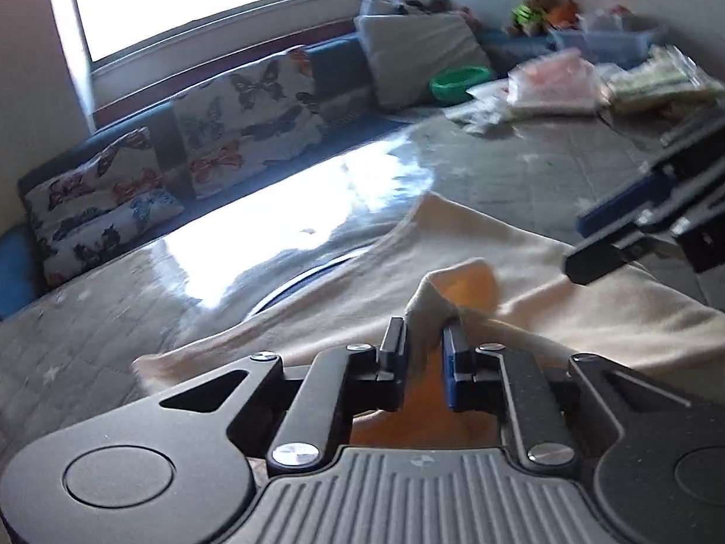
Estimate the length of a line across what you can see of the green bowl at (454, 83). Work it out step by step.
Physical size ~ 26.4 cm
Opposite edges: (430, 94), (492, 73)
Apparent size = sqrt((492 - 430)**2 + (94 - 73)**2) = 65 px
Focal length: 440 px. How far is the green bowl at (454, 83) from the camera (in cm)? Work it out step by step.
Depth = focal length * physical size / apparent size = 440 * 26.4 / 65 = 178.7 cm
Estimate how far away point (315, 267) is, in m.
0.334
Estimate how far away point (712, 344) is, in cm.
16.6
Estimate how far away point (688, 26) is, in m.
1.366
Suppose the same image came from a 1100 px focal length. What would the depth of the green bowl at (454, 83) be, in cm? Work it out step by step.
Depth = focal length * physical size / apparent size = 1100 * 26.4 / 65 = 446.8 cm
